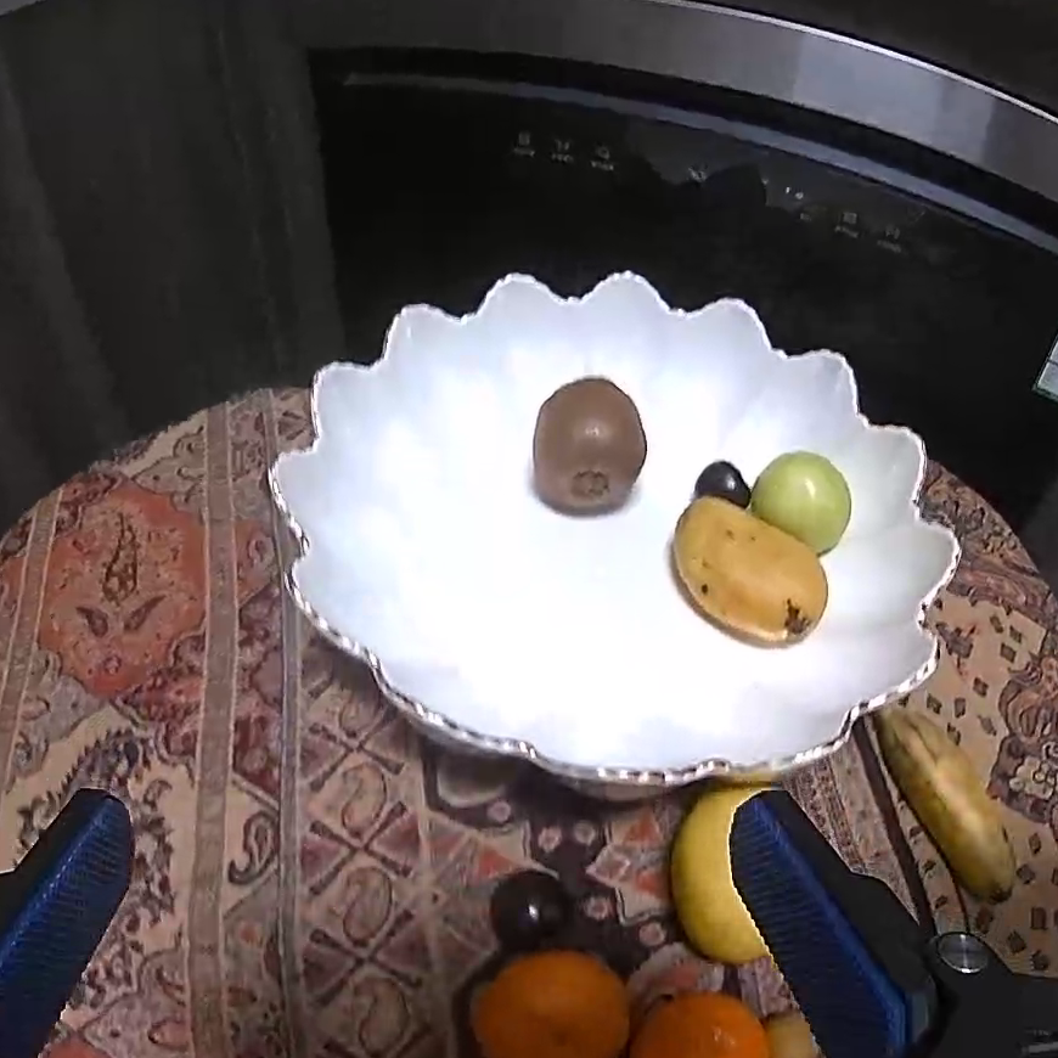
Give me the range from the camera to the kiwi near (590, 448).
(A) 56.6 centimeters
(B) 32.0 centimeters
(B) 32.0 centimeters
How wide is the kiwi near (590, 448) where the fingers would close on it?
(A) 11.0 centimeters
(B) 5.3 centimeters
(B) 5.3 centimeters
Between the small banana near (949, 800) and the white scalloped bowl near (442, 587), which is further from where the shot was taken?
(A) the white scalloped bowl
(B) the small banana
(A) the white scalloped bowl
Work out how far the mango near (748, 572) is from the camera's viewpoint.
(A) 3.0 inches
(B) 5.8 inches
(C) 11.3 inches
(C) 11.3 inches
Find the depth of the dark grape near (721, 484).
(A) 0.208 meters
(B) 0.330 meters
(B) 0.330 meters
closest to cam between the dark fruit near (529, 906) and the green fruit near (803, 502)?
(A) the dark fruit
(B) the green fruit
(A) the dark fruit
